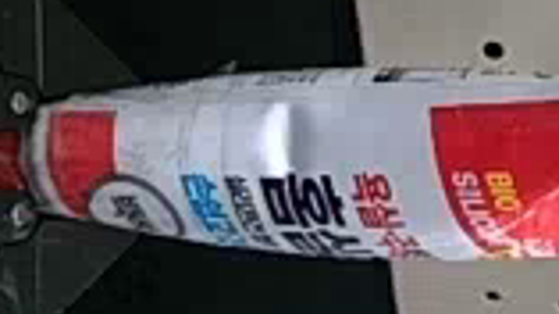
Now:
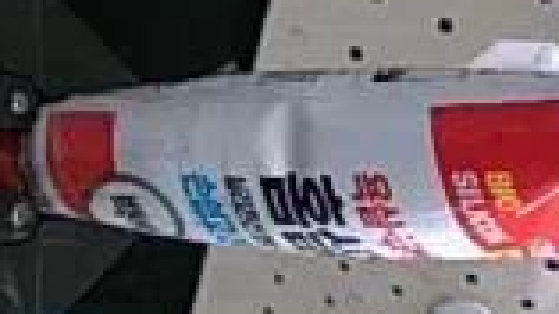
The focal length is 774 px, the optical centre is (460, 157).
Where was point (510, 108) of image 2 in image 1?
moved
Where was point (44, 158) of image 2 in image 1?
moved
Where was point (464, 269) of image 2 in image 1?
out of view
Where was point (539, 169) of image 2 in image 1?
moved
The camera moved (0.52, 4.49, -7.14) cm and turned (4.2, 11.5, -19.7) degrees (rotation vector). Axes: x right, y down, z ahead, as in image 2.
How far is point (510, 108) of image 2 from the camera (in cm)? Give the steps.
Match in image 1: it moved, so can't triangulate
Depth: about 10.4 cm
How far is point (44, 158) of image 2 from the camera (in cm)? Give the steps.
Match in image 1: it moved, so can't triangulate
Depth: about 12.5 cm
